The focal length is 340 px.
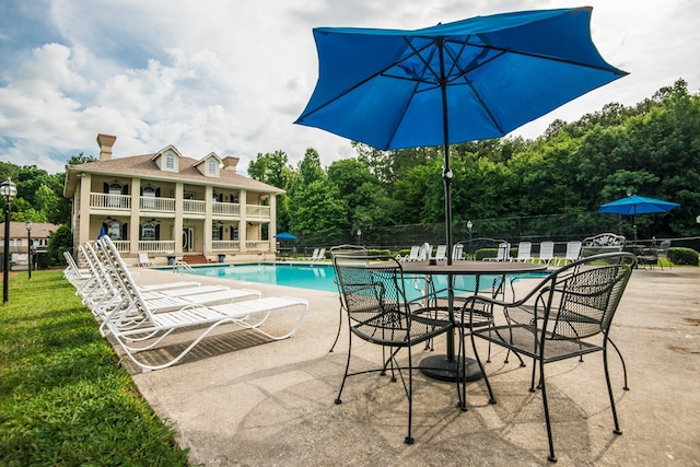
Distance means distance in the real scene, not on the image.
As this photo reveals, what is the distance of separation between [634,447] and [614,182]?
24.2m

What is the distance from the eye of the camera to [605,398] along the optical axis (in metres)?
2.03

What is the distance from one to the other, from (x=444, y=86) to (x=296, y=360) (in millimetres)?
2558

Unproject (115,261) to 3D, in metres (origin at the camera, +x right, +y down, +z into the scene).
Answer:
(-2.12, 0.26, 3.06)

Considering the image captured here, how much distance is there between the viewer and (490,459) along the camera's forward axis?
1461mm

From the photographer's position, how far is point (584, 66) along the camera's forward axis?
252 centimetres

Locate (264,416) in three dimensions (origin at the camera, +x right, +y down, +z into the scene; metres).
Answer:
(-0.48, 1.02, 1.89)

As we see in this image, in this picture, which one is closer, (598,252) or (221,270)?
(598,252)

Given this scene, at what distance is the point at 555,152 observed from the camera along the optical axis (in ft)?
79.7

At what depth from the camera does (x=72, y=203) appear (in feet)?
79.8

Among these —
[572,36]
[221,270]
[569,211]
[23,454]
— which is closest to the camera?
[23,454]

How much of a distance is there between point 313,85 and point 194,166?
74.0 ft

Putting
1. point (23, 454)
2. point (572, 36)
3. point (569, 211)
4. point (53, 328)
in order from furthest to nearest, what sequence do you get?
1. point (569, 211)
2. point (53, 328)
3. point (572, 36)
4. point (23, 454)

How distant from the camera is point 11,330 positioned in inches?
155

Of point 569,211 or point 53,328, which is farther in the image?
point 569,211

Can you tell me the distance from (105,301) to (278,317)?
7.91ft

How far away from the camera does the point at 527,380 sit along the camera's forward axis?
7.71 feet

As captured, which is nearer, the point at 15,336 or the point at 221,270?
the point at 15,336

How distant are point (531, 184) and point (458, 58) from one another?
2489 cm

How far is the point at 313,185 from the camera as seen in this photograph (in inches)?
1211

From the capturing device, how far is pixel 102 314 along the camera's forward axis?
402 cm

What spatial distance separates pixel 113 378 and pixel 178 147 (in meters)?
22.6

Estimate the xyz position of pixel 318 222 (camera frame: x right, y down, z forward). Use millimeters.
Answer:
(-2795, -981, 30328)
